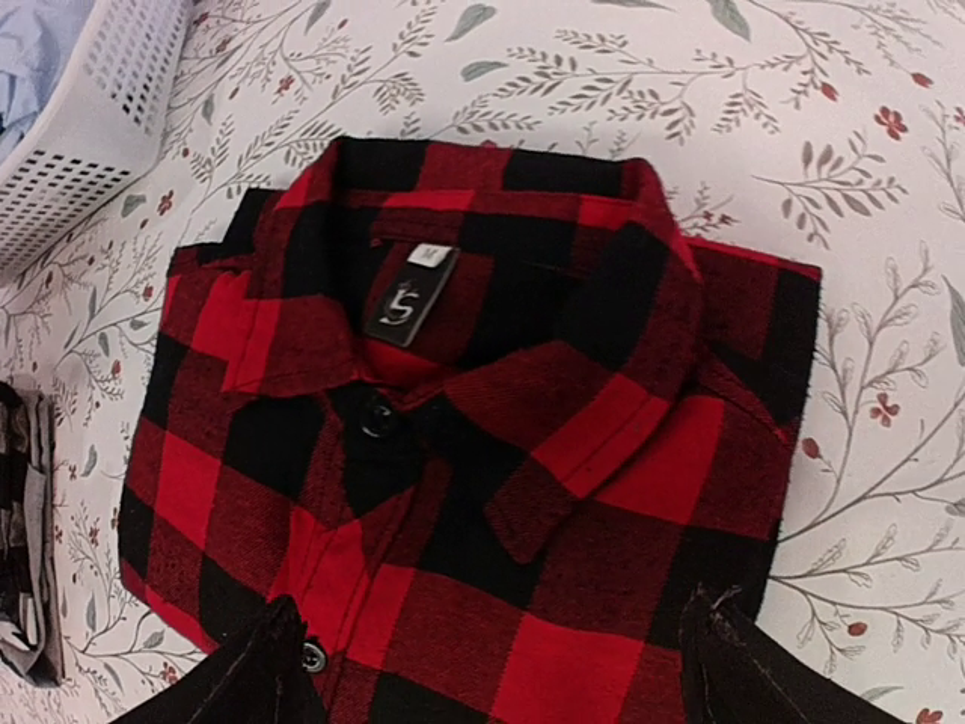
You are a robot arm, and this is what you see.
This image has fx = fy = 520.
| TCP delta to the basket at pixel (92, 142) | Left: 23.4 cm, up: 10.8 cm, forward: 19.8 cm |
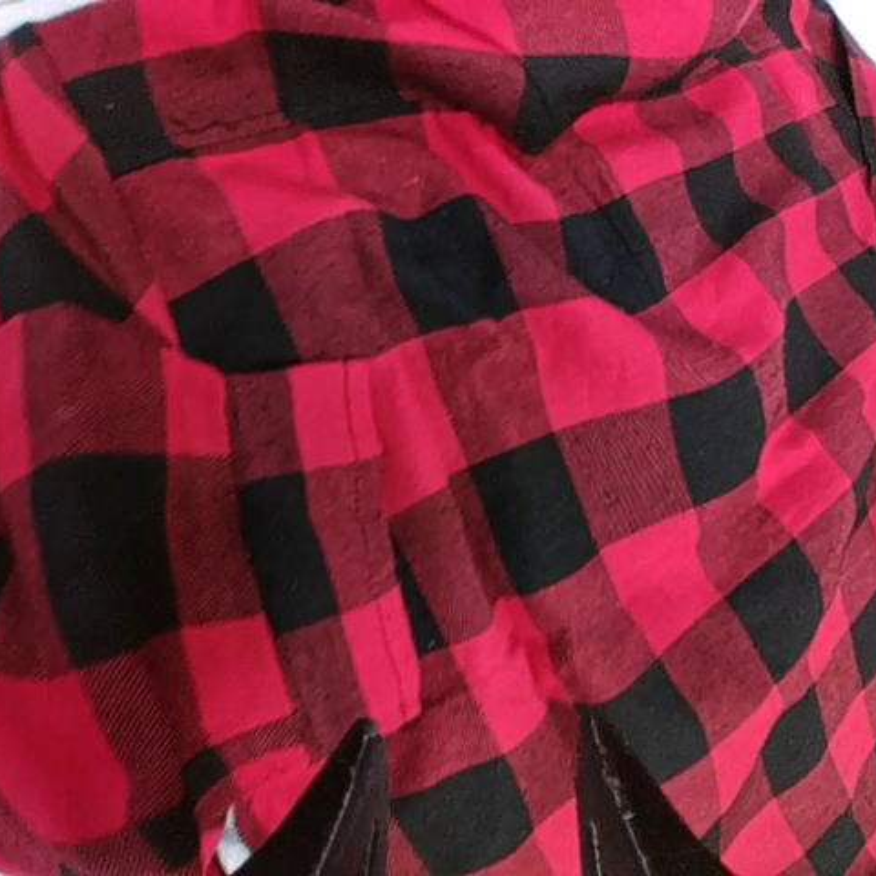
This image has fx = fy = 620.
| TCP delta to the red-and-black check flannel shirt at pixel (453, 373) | Left: 0.9 cm, up: 2.6 cm, forward: 10.3 cm |
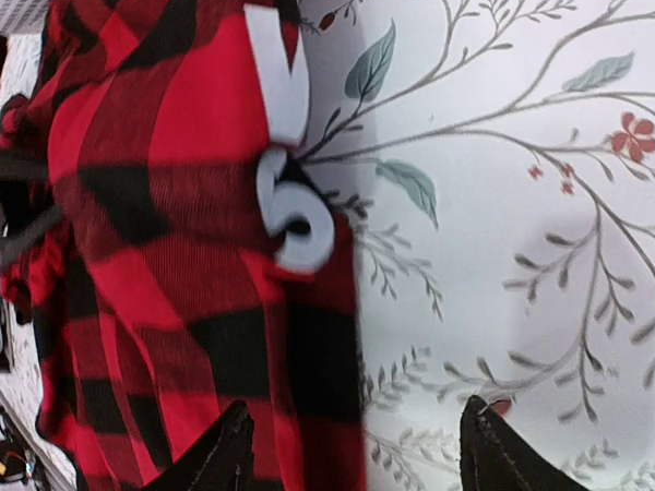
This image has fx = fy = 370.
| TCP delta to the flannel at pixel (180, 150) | Left: 5.1 cm, up: 6.5 cm, forward: 3.8 cm |
